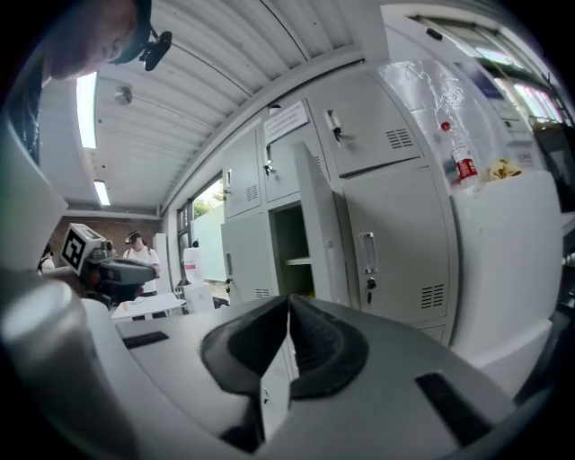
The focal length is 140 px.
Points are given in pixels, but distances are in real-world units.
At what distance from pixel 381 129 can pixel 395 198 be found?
0.22 metres

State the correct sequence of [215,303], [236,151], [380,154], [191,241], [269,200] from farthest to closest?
[191,241], [215,303], [236,151], [269,200], [380,154]

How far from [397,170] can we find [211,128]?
2217 mm

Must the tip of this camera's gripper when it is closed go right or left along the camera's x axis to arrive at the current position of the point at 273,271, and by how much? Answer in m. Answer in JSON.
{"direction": "left", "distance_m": 0.054}

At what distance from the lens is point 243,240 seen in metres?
0.59

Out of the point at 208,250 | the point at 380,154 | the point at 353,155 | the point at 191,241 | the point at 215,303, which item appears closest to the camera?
the point at 380,154

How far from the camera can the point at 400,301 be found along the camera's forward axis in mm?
280

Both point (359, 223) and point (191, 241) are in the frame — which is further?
point (191, 241)

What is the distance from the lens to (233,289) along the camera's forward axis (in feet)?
2.06

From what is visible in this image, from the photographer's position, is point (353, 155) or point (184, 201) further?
point (184, 201)

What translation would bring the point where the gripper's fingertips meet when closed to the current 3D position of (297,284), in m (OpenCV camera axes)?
(0.045, 0.197, 0.474)

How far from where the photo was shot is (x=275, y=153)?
52.7 cm

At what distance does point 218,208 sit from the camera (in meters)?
2.12

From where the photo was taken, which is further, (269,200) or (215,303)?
(215,303)

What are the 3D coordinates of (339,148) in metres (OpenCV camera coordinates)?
(0.160, -0.256, 0.384)

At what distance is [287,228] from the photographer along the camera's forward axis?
0.59 meters

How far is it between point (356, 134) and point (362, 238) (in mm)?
325

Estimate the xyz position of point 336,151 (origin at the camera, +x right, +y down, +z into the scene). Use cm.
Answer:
(15.2, -24.8, 38.9)

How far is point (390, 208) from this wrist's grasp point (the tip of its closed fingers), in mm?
358

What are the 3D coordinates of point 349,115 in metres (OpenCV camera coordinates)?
(0.206, -0.385, 0.360)

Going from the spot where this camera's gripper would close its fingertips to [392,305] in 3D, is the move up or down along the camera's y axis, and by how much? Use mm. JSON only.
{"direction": "down", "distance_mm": 161}

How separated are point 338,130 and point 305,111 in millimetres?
225

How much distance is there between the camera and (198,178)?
2135mm

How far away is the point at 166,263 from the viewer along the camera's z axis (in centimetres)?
282.2

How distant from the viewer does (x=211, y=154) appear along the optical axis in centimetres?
174.6

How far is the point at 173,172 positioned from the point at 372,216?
337.1cm

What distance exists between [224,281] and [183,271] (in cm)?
216.5
